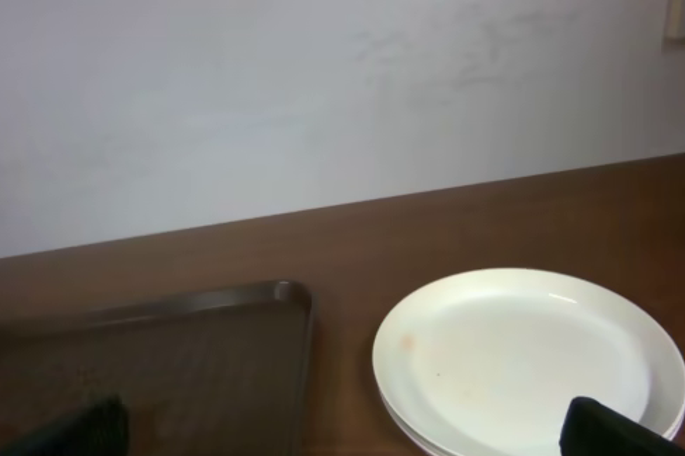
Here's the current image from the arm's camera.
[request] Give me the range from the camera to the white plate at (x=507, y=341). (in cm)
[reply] ~33.0 cm
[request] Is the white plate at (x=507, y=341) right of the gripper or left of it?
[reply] Right
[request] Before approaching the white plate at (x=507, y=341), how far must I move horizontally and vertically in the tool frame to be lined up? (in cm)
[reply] Right by 11.8 cm, down by 12.6 cm
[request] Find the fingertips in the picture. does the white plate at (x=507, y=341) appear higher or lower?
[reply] Higher
